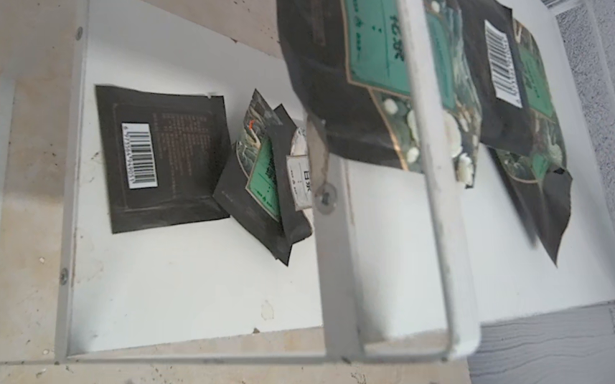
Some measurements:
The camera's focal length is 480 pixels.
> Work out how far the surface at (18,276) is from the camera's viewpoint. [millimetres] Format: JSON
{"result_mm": 360}
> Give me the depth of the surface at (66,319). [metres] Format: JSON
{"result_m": 0.231}
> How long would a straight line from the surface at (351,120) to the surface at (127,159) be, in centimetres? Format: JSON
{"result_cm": 17.7}
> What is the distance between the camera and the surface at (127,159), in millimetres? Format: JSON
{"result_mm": 265}
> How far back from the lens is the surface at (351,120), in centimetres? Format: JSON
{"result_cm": 12.9}
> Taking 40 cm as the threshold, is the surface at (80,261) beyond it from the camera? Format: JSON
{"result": false}
